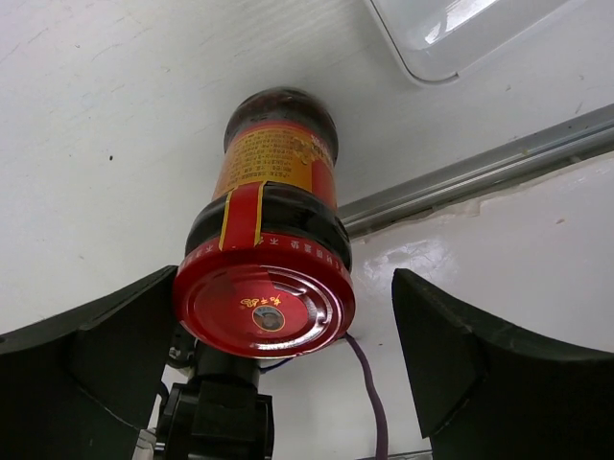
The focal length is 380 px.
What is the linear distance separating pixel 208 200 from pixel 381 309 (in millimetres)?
185

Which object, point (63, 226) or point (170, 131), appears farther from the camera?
point (63, 226)

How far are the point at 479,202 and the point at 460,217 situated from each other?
0.016 meters

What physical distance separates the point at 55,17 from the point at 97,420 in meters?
0.201

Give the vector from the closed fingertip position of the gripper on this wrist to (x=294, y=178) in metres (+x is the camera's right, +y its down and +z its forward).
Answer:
(0.003, -0.039, 0.002)

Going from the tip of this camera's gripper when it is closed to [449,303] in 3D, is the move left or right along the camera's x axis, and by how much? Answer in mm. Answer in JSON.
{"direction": "right", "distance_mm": 46}

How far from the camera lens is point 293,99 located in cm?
19.9

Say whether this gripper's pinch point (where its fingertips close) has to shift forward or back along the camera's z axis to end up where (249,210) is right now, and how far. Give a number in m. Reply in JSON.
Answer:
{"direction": "back", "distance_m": 0.023}

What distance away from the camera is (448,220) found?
0.274 meters

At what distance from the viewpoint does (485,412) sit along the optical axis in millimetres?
74

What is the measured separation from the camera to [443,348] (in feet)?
0.313

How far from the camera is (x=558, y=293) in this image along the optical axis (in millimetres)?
326

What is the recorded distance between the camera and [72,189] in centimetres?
26.4

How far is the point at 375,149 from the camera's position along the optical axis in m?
0.239

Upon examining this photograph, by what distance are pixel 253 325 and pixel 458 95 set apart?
0.572ft

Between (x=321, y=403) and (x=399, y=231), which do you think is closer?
(x=399, y=231)

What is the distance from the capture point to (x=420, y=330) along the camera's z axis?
0.114 m

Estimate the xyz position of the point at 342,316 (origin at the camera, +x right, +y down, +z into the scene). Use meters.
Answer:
(0.015, 0.029, 0.133)

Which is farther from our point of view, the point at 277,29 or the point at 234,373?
the point at 234,373

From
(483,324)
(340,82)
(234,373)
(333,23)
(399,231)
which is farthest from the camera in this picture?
(234,373)

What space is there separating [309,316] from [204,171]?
15.4 cm

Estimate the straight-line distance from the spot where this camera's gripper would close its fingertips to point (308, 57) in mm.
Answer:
124

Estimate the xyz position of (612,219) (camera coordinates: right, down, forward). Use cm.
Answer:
(22.6, -1.0, 27.0)

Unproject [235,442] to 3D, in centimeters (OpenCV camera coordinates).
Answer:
(-4.4, 14.3, 25.6)

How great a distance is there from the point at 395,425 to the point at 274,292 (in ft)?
1.582

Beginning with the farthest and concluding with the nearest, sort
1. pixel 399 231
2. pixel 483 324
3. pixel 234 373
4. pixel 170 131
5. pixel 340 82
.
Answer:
pixel 234 373 > pixel 399 231 > pixel 170 131 > pixel 340 82 > pixel 483 324

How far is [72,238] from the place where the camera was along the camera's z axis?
11.68 inches
